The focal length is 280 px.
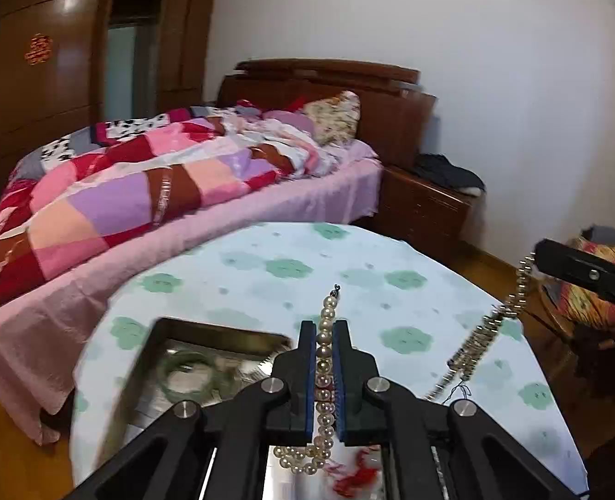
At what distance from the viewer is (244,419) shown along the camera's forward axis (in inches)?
2.47

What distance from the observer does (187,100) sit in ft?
9.218

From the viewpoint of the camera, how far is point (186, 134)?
109.2 cm

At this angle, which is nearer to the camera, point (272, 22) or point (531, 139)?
point (531, 139)

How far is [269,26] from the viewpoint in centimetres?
201.0

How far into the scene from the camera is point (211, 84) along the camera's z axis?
9.187ft

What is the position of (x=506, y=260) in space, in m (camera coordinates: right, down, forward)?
(1.287, 0.060, 1.512)

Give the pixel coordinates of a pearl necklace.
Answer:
(325, 381)

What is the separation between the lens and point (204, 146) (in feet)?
3.486

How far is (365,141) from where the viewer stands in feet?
5.284

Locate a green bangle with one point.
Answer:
[189, 374]

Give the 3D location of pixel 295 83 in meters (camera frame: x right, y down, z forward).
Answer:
(-0.106, -1.253, 1.869)

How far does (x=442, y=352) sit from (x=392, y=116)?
1.507 meters

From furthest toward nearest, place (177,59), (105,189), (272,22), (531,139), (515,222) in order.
(177,59), (272,22), (515,222), (531,139), (105,189)

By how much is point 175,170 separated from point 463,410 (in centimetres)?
97.3

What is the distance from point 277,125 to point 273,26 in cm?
157.2

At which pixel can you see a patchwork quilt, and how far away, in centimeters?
(143,197), 71.8 centimeters

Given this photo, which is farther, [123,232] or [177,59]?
[177,59]

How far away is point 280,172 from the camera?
114.0 centimetres

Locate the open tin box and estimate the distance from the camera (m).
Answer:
(208, 335), 0.275 m

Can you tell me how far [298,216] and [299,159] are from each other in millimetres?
277
